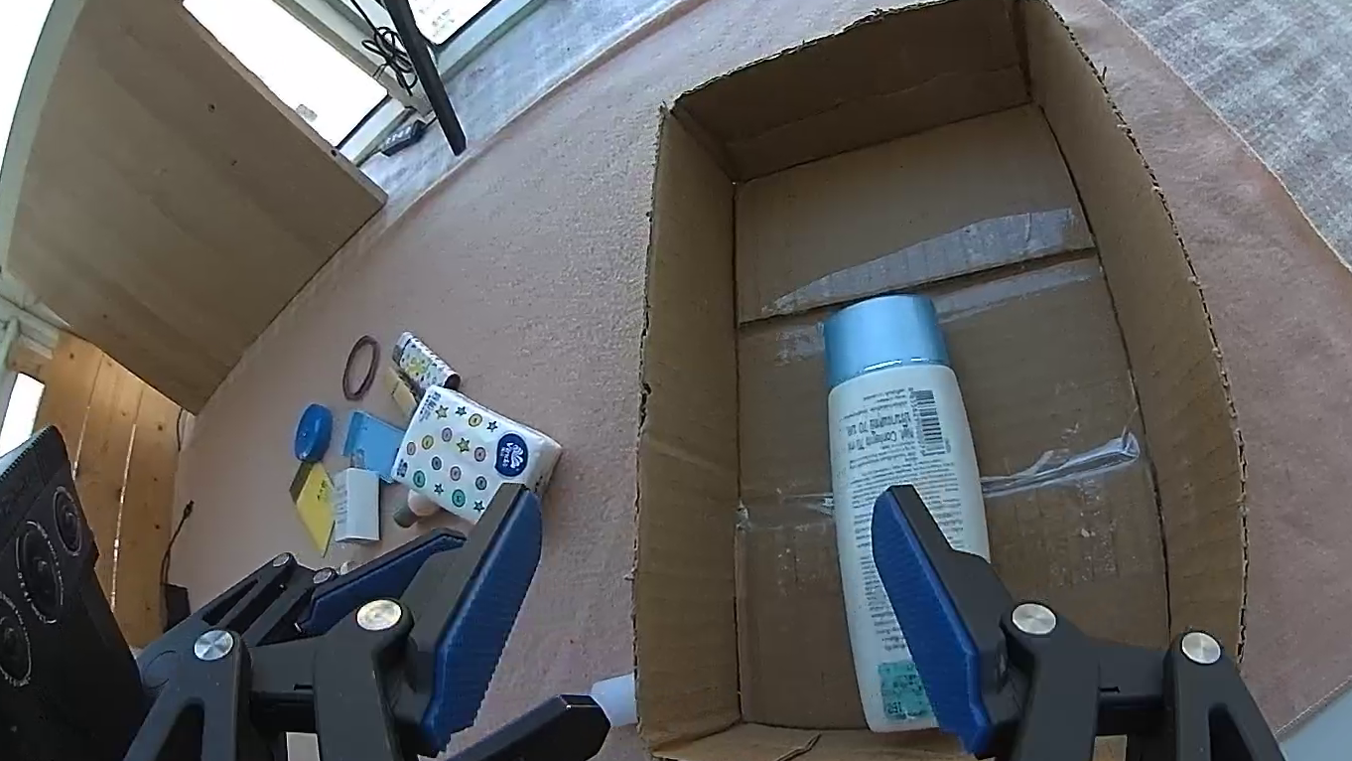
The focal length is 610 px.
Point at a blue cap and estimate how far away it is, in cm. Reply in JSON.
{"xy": [890, 329], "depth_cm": 20.2}
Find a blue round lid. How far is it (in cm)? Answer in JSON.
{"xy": [312, 436], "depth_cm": 41.6}
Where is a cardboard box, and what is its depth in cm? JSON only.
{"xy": [951, 149], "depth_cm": 24.5}
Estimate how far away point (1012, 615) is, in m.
0.073
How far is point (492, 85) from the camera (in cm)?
51.1
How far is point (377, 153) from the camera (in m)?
0.598
